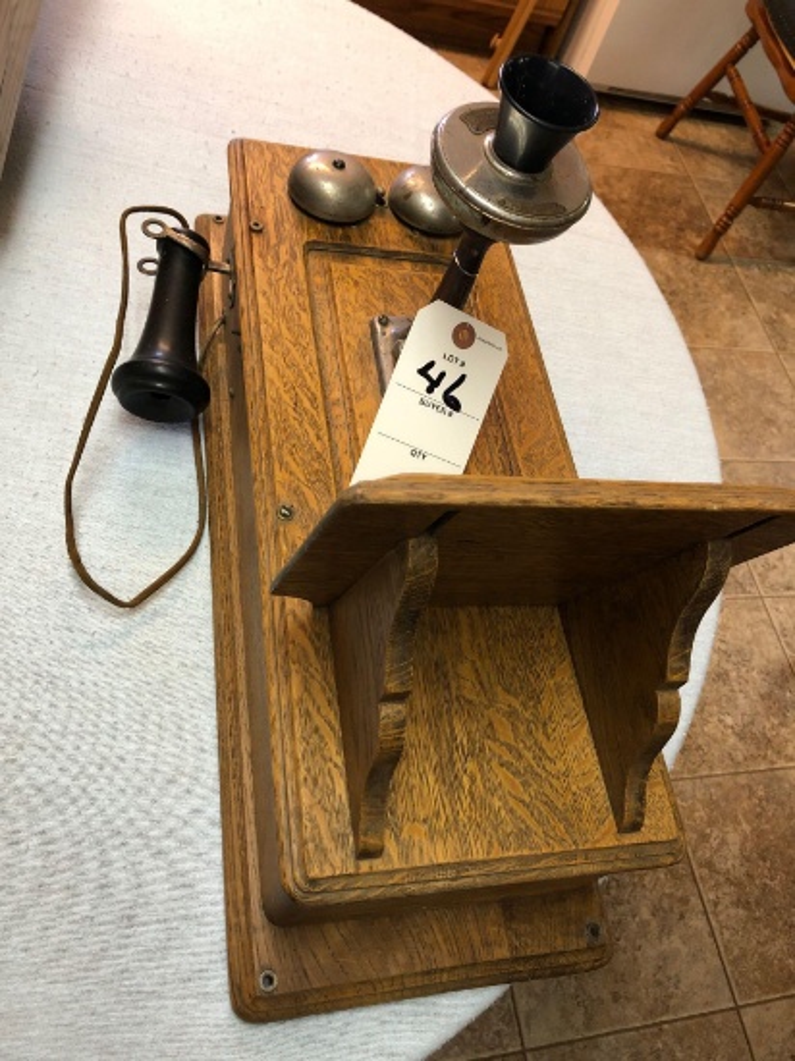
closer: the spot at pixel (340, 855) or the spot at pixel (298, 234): spot at pixel (340, 855)
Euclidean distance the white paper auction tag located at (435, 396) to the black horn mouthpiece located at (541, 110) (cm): 14.9
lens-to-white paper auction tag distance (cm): 65.5
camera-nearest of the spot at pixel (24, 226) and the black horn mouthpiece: black horn mouthpiece
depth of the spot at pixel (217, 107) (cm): 91.6
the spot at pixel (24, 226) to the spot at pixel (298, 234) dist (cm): 18.4
